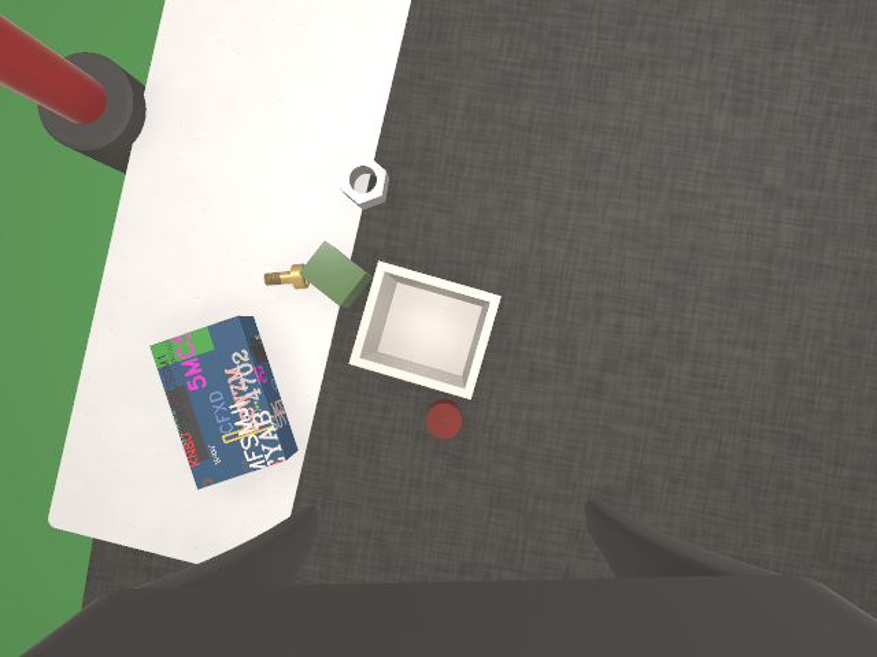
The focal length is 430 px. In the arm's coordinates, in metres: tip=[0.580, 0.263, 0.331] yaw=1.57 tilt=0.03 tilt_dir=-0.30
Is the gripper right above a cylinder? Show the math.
Cylinder: pixel (444, 419)
Spot straight below the gripper: (450, 397)
Offset right in the image ≈ -0.006 m
Offset up in the image ≈ -0.016 m
Image right, in the arm's axes = (cos(yaw), sin(yaw)) = (cos(1.57), sin(1.57)) = (0.001, 1.000)
Image up, in the arm's axes = (-sin(yaw), cos(yaw)) = (-1.000, 0.001)
Move = offset right · image right + offset up · image up = -0.006 · (0.001, 1.000) + (-0.016) · (-1.000, 0.001) = (0.016, -0.006) m
Target = tip + move = (0.580, 0.263) + (0.016, -0.006) = (0.596, 0.257) m
Length of the move = √(0.016² + (-0.006)²) = 0.017 m
Lined up (within 0.02 m)? 0.017 < 0.02, so yes
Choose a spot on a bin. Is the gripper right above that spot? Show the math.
Bin: pixel (425, 330)
Spot straight below the gripper: (450, 397)
Offset right in the image ≈ -0.021 m
Offset up in the image ≈ 0.064 m
Image right, in the arm's axes = (cos(yaw), sin(yaw)) = (cos(1.57), sin(1.57)) = (0.001, 1.000)
Image up, in the arm's axes = (-sin(yaw), cos(yaw)) = (-1.000, 0.001)
Move = offset right · image right + offset up · image up = -0.021 · (0.001, 1.000) + 0.064 · (-1.000, 0.001) = (-0.064, -0.021) m
Target = tip + move = (0.580, 0.263) + (-0.064, -0.021) = (0.516, 0.242) m
Length of the move = √((-0.064)² + (-0.021)²) = 0.067 m
Lined up (within 0.02 m)? 0.067 ≥ 0.02, so no
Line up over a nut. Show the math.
Nut: pixel (355, 173)
Spot straight below the gripper: (450, 397)
Offset right in the image ≈ -0.079 m
Offset up in the image ≈ 0.210 m
Image right, in the arm's axes = (cos(yaw), sin(yaw)) = (cos(1.57), sin(1.57)) = (0.001, 1.000)
Image up, in the arm's axes = (-sin(yaw), cos(yaw)) = (-1.000, 0.001)
Move = offset right · image right + offset up · image up = -0.079 · (0.001, 1.000) + 0.210 · (-1.000, 0.001) = (-0.210, -0.079) m
Target = tip + move = (0.580, 0.263) + (-0.210, -0.079) = (0.370, 0.184) m
Length of the move = √((-0.210)² + (-0.079)²) = 0.224 m
Already lined up (within 0.02 m)? 0.224 ≥ 0.02, so no
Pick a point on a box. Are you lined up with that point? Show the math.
Box: pixel (224, 400)
Spot straight below the gripper: (450, 397)
Offset right in the image ≈ -0.199 m
Offset up in the image ≈ 0.009 m
Image right, in the arm's axes = (cos(yaw), sin(yaw)) = (cos(1.57), sin(1.57)) = (0.001, 1.000)
Image up, in the arm's axes = (-sin(yaw), cos(yaw)) = (-1.000, 0.001)
Move = offset right · image right + offset up · image up = -0.199 · (0.001, 1.000) + 0.009 · (-1.000, 0.001) = (-0.009, -0.199) m
Target = tip + move = (0.580, 0.263) + (-0.009, -0.199) = (0.571, 0.064) m
Length of the move = √((-0.009)² + (-0.199)²) = 0.199 m
Lined up (within 0.02 m)? 0.199 ≥ 0.02, so no
